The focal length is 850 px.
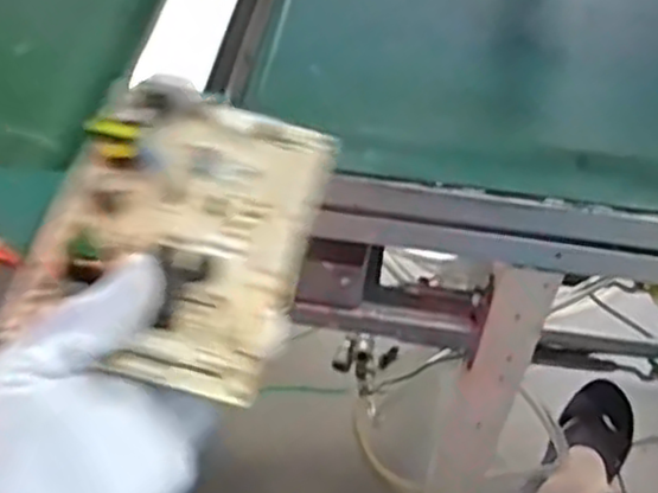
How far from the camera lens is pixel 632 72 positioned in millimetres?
596

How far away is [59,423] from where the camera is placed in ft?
0.998

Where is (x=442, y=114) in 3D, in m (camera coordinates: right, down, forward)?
(0.075, -0.087, 0.559)

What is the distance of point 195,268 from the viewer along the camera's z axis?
0.355 meters

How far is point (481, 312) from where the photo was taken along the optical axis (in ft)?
2.000

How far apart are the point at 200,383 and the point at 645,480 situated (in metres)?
1.077

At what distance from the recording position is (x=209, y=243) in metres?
0.366

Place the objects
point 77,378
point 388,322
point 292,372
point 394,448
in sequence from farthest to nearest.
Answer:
point 394,448
point 292,372
point 388,322
point 77,378

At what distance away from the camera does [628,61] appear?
0.603 metres

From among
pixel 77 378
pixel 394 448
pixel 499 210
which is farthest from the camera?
pixel 394 448

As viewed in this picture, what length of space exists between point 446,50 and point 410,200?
0.475ft

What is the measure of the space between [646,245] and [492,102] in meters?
0.140

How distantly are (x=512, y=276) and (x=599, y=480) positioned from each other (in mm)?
493

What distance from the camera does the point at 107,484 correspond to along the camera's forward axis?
31.2 cm

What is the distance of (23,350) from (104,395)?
36mm

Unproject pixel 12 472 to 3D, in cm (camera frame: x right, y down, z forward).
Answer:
(-10.6, 7.6, 29.1)

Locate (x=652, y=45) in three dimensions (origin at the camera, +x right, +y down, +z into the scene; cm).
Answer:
(23.5, -14.6, 61.2)

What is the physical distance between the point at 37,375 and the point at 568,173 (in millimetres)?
335

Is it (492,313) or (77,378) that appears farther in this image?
(492,313)

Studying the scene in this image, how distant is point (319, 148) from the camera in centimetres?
39.8

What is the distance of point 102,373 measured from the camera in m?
0.327

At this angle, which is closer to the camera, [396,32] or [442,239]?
[442,239]

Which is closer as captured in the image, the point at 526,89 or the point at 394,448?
the point at 526,89
